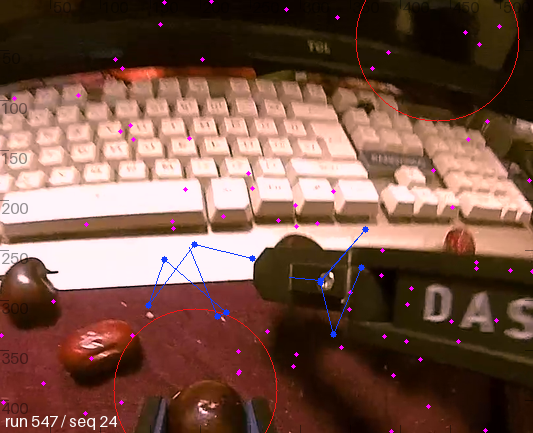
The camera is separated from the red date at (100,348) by 12.9 cm.
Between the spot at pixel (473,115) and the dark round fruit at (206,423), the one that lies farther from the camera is the spot at pixel (473,115).
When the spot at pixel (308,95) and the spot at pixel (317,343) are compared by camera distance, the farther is the spot at pixel (308,95).
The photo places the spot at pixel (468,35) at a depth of 29.8 cm.
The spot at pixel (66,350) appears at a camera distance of 12.6 cm.
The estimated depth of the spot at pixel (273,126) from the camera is 24.7 cm.
